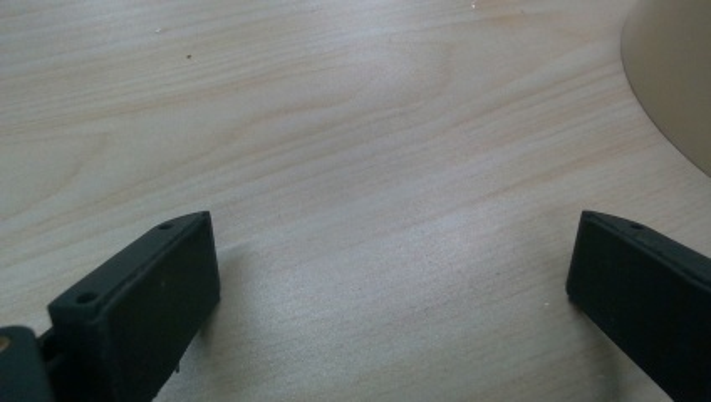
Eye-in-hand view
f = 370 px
Find the distance between the point at (x=549, y=280) and the camera. Report lengths in mm. Leave out the unit. 118
Give me the direct distance from the point at (x=116, y=201) to the point at (x=317, y=231). Report lengths in mm. Leave out the unit. 72
How far away does the point at (x=544, y=171) sit from the point where this was shot (mm)? Leave out the unit. 135
How far is the point at (x=74, y=89) from where the picture was taken (mm)? Leave out the unit. 149
